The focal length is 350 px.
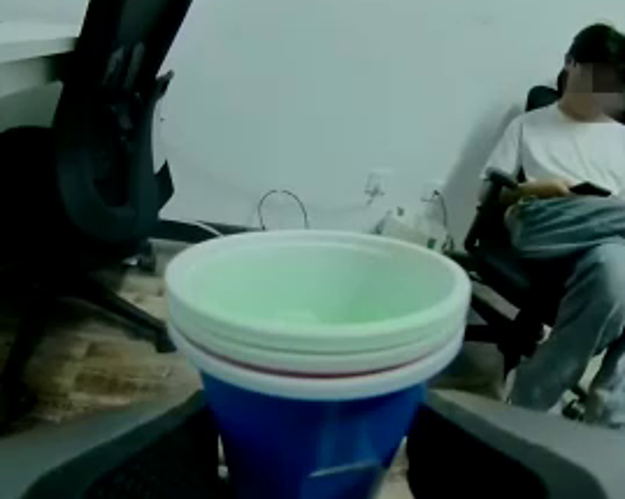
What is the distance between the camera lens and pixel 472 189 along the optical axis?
140.4cm

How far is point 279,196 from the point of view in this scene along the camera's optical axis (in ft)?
4.21

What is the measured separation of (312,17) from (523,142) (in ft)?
2.54

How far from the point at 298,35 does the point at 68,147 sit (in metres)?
0.79

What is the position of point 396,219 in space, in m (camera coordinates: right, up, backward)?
(0.295, 0.105, -1.214)

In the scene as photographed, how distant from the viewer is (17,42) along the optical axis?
29.3 cm

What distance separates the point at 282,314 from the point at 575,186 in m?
0.99

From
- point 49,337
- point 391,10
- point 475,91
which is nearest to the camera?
point 49,337

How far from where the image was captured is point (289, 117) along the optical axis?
112.0 centimetres

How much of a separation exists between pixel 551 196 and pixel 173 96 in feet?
3.77

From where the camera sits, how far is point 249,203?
50.25 inches

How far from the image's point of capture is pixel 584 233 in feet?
2.21

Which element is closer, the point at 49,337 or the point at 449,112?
the point at 49,337

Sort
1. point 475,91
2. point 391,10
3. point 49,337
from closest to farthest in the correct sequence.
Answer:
point 49,337
point 391,10
point 475,91

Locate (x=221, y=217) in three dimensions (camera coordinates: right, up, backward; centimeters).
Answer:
(-34.1, 12.0, -129.0)

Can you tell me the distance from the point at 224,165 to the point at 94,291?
23.16 inches

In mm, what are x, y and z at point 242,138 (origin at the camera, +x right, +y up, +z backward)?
(-235, 374, -1128)

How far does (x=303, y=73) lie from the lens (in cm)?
104.5

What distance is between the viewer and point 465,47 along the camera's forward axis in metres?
1.07

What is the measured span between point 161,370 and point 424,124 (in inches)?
46.28

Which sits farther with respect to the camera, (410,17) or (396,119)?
(396,119)

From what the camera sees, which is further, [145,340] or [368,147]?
[368,147]

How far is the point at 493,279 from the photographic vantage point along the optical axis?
2.678ft
